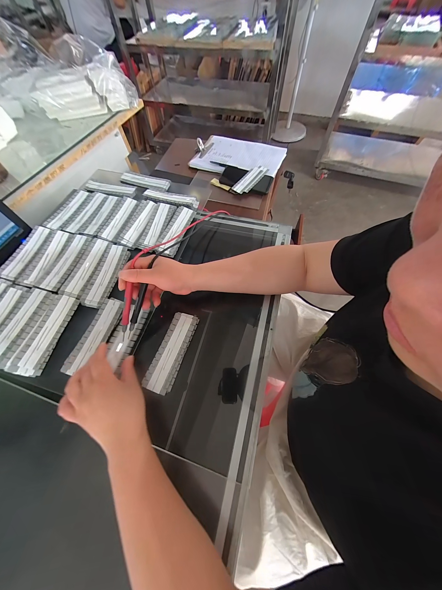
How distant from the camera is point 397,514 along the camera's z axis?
125mm

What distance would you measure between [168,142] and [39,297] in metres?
2.315

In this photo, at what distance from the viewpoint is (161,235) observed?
42.5 centimetres

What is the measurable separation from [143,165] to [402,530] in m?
2.655

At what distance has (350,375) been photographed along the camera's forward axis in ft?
0.799

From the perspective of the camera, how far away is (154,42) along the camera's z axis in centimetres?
139.3

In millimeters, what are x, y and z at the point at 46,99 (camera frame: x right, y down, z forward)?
(-484, -542, 543)

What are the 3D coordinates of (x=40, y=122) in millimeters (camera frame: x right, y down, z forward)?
(-553, -530, 599)

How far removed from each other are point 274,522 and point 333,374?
1.042ft

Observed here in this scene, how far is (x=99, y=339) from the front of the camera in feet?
1.076

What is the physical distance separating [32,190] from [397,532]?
754 millimetres

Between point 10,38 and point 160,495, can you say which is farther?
point 10,38

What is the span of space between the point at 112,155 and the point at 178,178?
10.13 inches

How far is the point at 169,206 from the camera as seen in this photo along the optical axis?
1.544ft

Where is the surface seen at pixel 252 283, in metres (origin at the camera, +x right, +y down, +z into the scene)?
(0.052, -0.020, 0.323)

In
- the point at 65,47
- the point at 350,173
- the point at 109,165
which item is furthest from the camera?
the point at 350,173

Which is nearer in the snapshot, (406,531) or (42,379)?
(406,531)

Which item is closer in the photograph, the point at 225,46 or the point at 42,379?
the point at 42,379

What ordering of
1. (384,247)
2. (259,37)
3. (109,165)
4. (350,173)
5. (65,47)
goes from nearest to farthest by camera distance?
(384,247), (65,47), (109,165), (259,37), (350,173)

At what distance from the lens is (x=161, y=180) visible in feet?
1.693

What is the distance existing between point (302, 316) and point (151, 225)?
16.99 inches

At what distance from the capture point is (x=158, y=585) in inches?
6.41

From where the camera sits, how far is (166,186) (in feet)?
1.682
